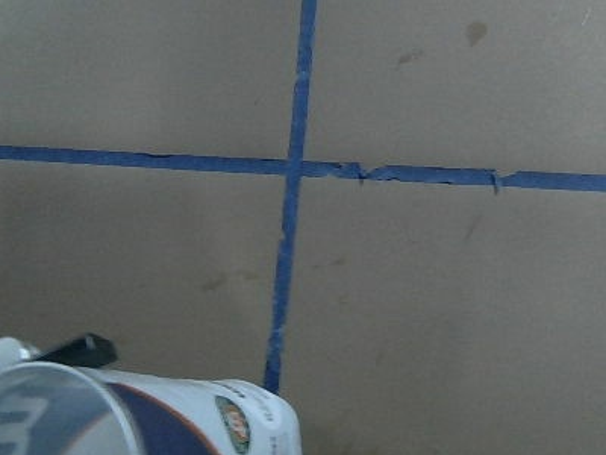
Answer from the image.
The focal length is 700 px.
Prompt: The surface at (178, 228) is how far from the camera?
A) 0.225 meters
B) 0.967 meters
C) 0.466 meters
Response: C

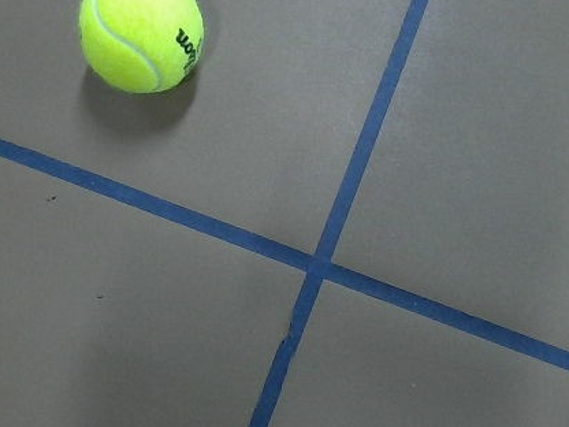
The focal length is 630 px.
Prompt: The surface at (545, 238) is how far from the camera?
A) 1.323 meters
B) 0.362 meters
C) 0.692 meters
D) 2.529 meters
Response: B

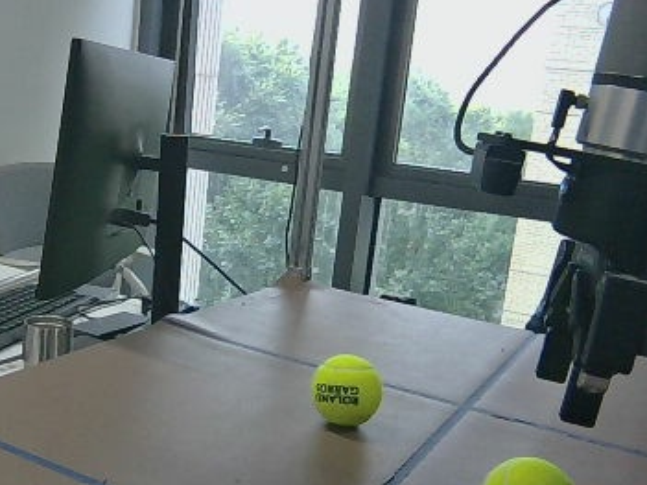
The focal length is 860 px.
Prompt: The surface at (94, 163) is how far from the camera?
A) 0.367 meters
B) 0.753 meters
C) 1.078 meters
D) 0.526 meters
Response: C

